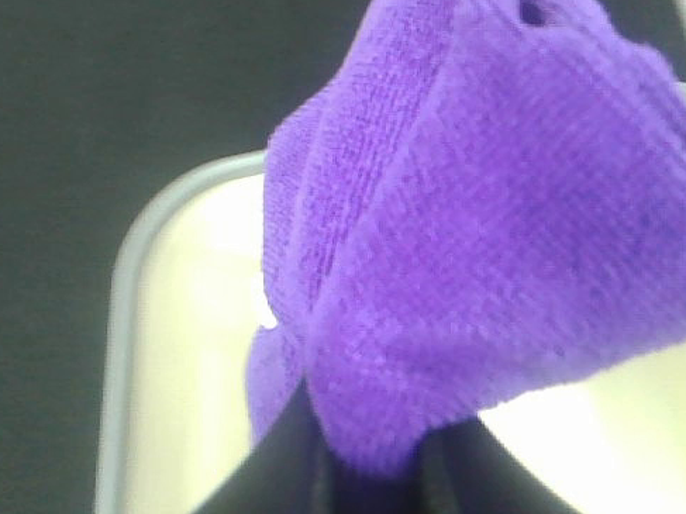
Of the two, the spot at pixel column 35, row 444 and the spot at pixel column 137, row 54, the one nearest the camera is the spot at pixel column 35, row 444.
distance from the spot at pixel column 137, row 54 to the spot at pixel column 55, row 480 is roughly 0.320 m
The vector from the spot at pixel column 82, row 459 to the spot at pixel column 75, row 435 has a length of 0.016 m.
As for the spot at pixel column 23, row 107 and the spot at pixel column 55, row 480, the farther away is the spot at pixel column 23, row 107.
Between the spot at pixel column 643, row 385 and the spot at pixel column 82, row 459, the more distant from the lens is the spot at pixel column 82, row 459.
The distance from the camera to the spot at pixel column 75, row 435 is 0.465 m.
